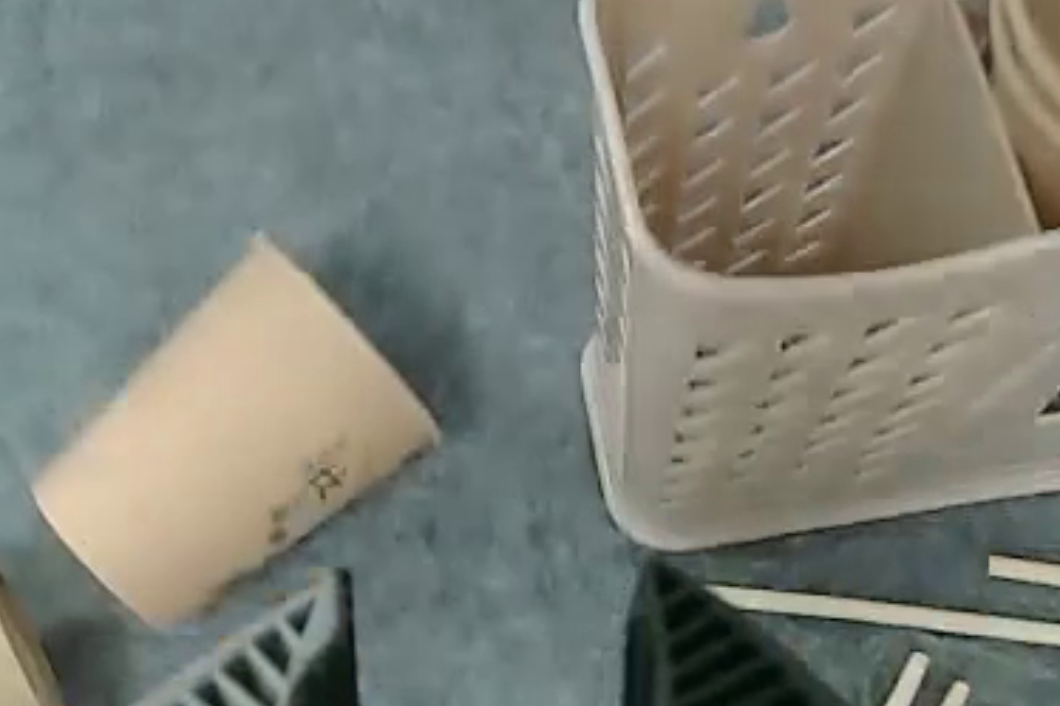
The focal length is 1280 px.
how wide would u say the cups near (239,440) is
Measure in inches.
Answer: 2.4 inches
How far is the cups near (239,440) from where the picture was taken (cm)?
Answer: 31.9 centimeters
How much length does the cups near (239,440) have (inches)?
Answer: 3.6 inches
